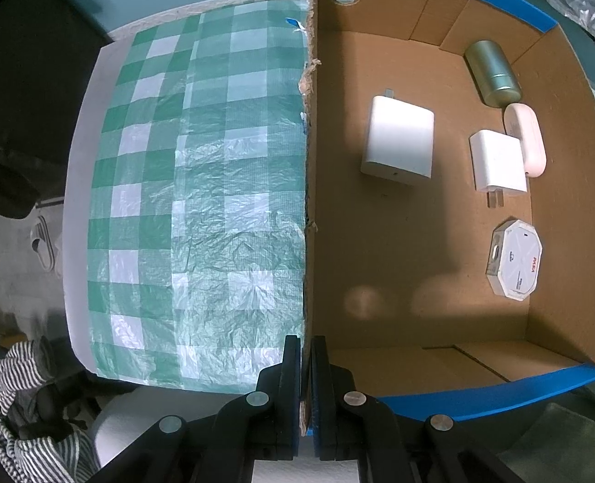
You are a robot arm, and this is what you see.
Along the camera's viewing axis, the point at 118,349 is 21.2cm out.
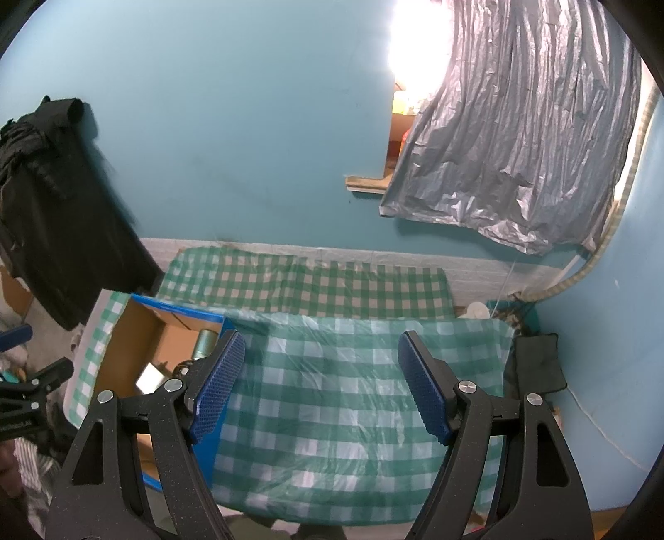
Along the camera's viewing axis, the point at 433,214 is 68.7cm out.
